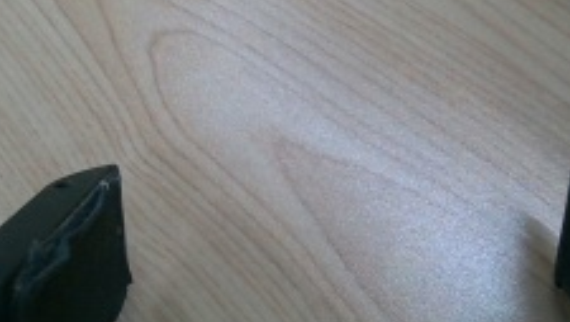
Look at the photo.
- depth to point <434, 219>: 0.110 meters
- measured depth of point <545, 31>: 0.124 meters
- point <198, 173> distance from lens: 0.119 meters
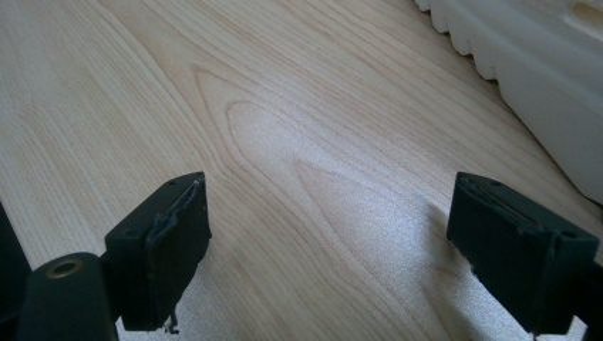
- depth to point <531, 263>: 0.063 meters
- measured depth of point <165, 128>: 0.136 meters
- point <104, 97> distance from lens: 0.147 meters
